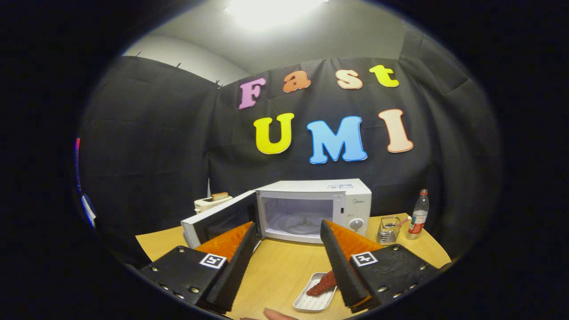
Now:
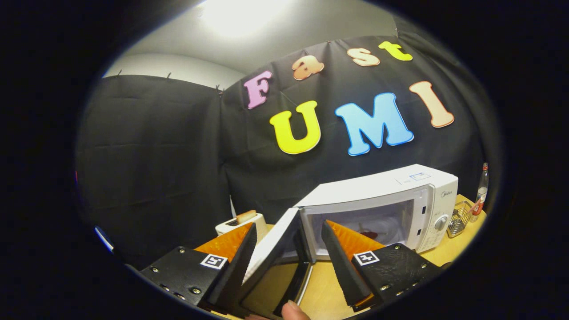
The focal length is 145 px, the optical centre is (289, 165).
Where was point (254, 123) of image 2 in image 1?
[240, 122]
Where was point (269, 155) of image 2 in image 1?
[247, 151]
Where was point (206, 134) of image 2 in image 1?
[198, 125]
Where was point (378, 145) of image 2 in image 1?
[335, 158]
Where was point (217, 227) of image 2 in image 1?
[195, 202]
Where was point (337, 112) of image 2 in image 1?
[308, 126]
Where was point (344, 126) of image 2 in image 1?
[311, 138]
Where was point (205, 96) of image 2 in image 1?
[204, 89]
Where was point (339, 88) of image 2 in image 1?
[317, 106]
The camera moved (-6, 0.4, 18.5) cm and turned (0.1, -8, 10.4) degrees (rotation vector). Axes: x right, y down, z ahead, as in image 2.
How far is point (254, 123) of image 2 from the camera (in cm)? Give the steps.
In image 1: (240, 122)
Lens distortion: too large to triangulate
Depth: about 96.5 cm
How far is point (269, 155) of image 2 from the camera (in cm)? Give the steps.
In image 1: (247, 151)
Lens distortion: small
Corrected for the turn = (247, 151) rotated by (-0.1, 8, -10.4) degrees = (266, 157)
Shift in x = 266 - 269 = -3 px, too small to triangulate
Depth: about 88.6 cm
